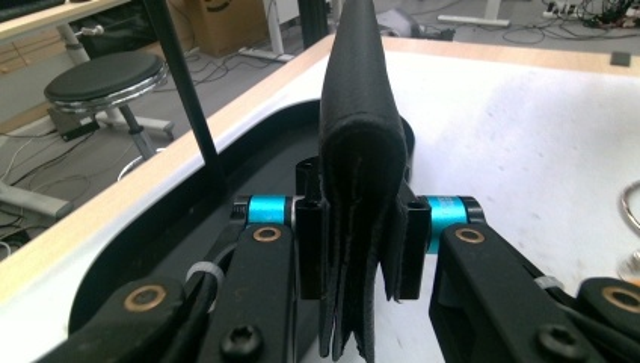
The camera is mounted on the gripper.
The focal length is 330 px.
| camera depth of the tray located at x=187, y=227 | 26.7 cm |
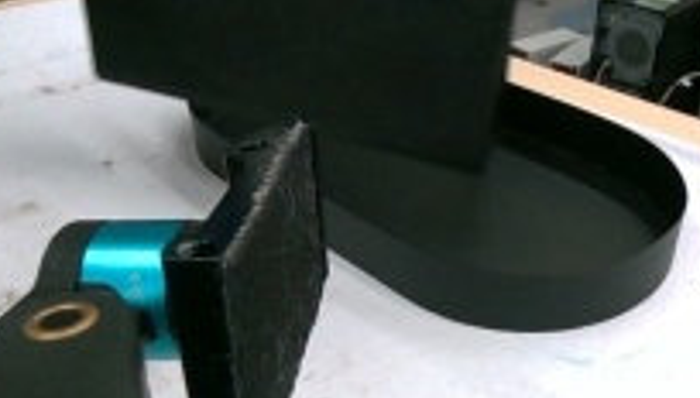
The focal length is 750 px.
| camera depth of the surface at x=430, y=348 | 29.4 cm |
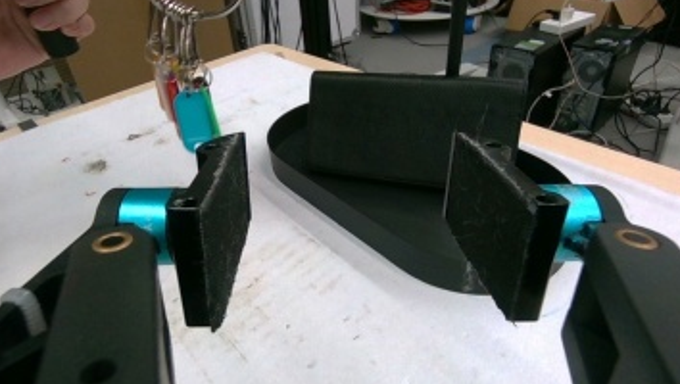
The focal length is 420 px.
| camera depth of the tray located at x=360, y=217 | 31.4 cm |
